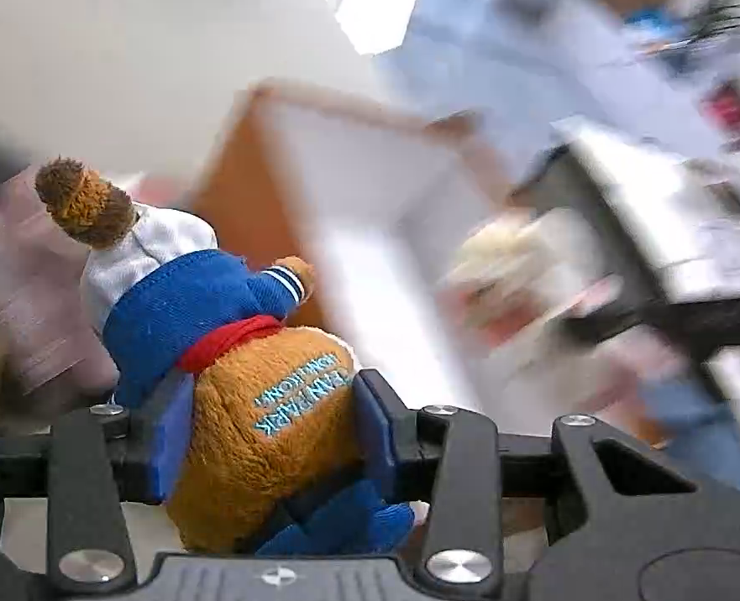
how far is the surface at (488, 108) from the surface at (659, 3) in real life
Give it in cm.
115
what depth is the surface at (293, 530) at
Give it in cm.
13
Which is the far one, the surface at (6, 269) or the surface at (349, 514)?
surface at (6, 269)
What's the as-the-crow-flies distance from the surface at (422, 195) to the surface at (349, 514)? Give it in cm.
44
Depth estimate for the surface at (659, 3), please. Give it in cm.
236
